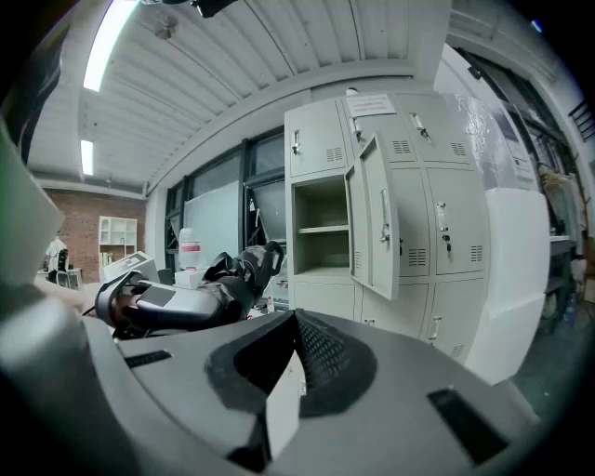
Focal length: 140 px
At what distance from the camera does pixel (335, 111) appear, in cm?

55.3 cm.

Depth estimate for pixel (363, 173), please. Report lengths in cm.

39.5 cm.

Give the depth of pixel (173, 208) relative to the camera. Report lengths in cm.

242.7 cm.

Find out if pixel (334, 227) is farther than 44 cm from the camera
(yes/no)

Yes.

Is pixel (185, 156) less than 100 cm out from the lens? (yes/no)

No.

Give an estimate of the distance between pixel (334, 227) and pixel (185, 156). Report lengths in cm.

293.3 cm.

